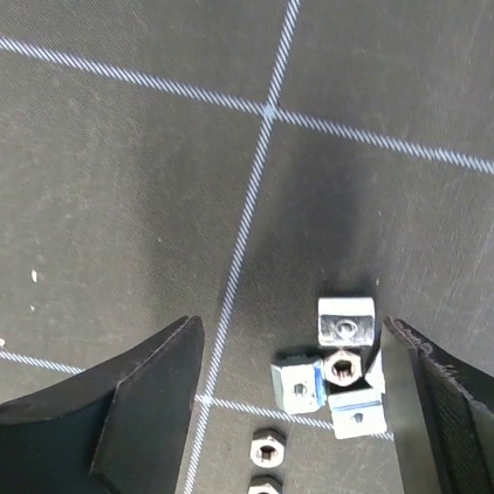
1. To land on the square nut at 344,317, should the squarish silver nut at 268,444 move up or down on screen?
up
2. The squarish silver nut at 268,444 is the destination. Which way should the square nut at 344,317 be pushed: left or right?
left
